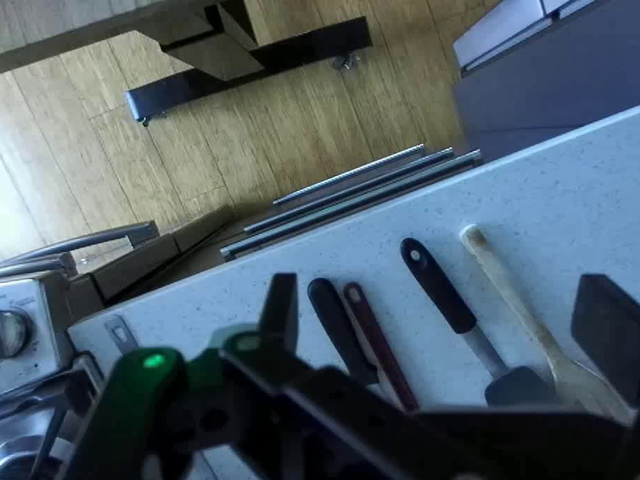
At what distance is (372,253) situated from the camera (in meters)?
0.543

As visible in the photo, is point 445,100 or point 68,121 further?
point 68,121

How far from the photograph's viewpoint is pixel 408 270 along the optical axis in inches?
21.42

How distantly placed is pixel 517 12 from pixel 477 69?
26.2 centimetres

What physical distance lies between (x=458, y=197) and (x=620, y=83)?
0.242 m

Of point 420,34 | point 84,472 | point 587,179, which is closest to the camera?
point 84,472

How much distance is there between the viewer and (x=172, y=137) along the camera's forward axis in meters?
1.497

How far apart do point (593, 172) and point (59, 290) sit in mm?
596

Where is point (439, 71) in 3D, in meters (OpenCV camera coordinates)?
(0.322, -0.452, 1.376)

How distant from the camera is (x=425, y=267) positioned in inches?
20.60

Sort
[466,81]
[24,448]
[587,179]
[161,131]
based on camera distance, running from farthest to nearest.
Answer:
[161,131] → [466,81] → [24,448] → [587,179]

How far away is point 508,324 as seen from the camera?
0.550 meters

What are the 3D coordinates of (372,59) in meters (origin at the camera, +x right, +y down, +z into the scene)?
(0.144, -0.489, 1.391)

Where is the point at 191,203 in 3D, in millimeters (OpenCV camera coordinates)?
(-380, -107, 1538)

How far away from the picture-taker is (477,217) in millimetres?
531

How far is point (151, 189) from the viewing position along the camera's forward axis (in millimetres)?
1540

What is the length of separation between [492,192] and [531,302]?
0.126 m

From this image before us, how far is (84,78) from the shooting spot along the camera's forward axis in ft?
4.847

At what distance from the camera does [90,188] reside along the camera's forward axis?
1.550m

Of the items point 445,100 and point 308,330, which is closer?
point 308,330

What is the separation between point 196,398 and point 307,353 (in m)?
0.466

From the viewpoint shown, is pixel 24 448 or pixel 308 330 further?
pixel 24 448

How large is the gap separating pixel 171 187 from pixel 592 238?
124.5cm
